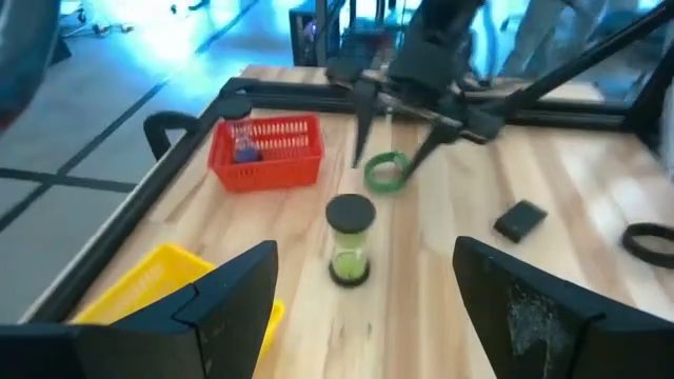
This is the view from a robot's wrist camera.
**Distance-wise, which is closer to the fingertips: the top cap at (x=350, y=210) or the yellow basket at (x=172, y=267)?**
That would be the top cap.

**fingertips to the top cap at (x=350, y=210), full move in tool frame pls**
Shift 0.001 m to the left, 0.069 m down and 0.198 m forward.

